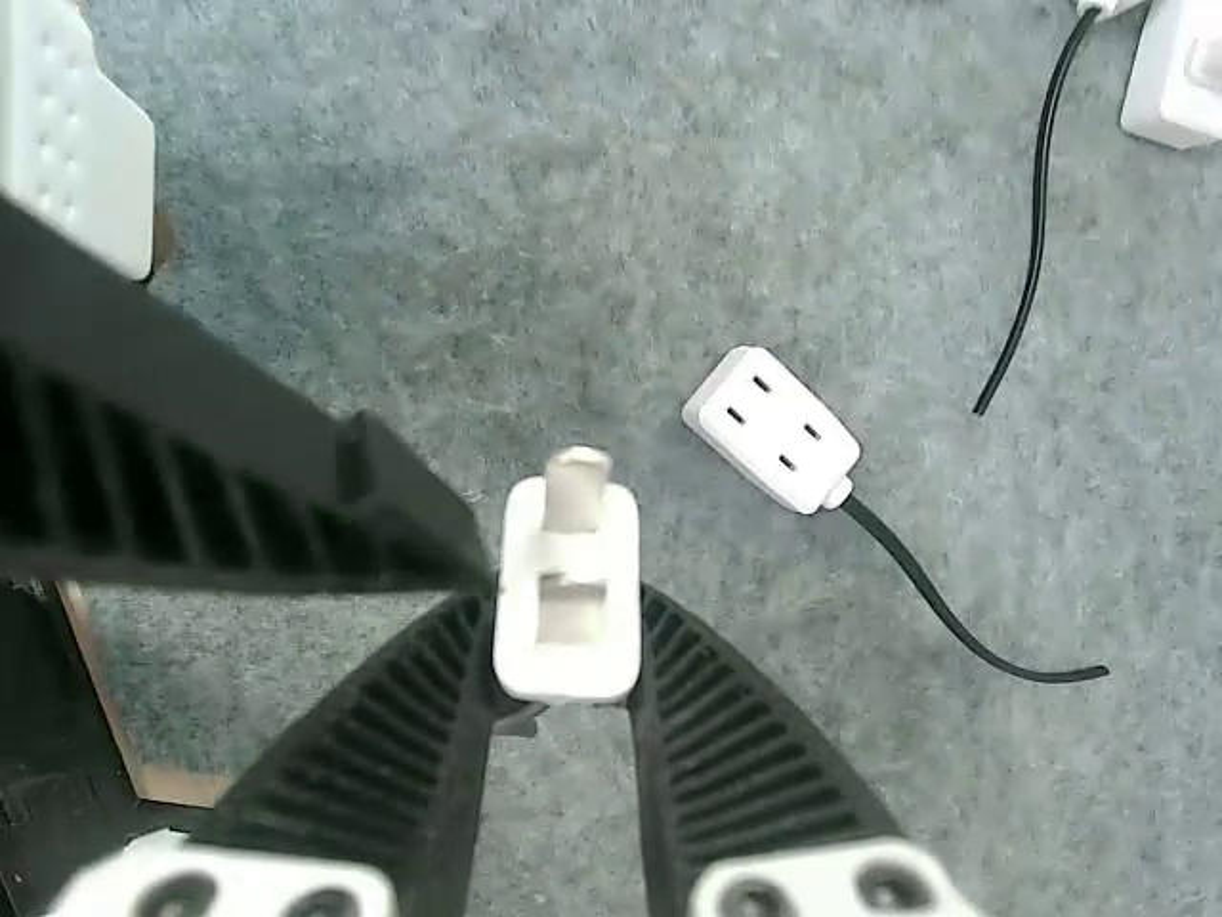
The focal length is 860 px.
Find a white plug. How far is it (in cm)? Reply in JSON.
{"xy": [753, 411], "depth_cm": 25.3}
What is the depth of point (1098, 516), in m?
0.301
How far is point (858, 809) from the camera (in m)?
0.081
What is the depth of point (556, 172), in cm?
25.3
